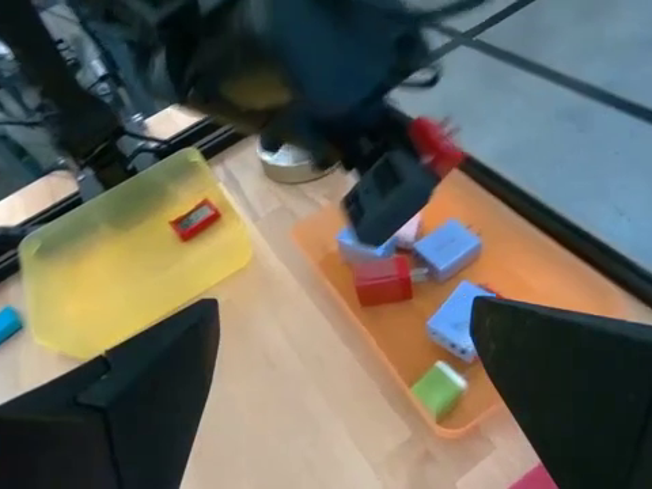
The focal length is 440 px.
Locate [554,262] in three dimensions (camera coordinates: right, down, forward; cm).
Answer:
(23.0, 1.8, 45.2)

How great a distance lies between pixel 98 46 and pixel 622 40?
2.418 meters

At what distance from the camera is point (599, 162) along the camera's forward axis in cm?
159.7

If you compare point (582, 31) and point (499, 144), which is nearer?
point (499, 144)

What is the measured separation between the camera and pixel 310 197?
22.92 inches

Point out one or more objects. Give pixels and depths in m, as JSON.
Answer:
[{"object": "green block", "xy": [439, 387], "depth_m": 0.376}, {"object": "red block", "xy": [383, 283], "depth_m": 0.436}, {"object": "orange tray", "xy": [412, 360], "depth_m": 0.424}]

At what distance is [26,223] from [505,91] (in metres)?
1.880

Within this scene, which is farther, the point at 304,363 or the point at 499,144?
the point at 499,144

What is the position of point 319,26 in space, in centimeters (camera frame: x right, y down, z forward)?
(-0.3, -8.9, 17.9)

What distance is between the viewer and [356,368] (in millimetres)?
433

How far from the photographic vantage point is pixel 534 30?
2154mm

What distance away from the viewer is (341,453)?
0.390m

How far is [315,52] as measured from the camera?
18.0 cm

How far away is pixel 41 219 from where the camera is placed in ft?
2.118

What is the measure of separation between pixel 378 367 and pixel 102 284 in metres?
0.370

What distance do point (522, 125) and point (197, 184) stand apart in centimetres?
155.7

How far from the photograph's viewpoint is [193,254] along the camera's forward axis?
1.829 feet

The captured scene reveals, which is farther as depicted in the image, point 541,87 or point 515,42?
point 515,42
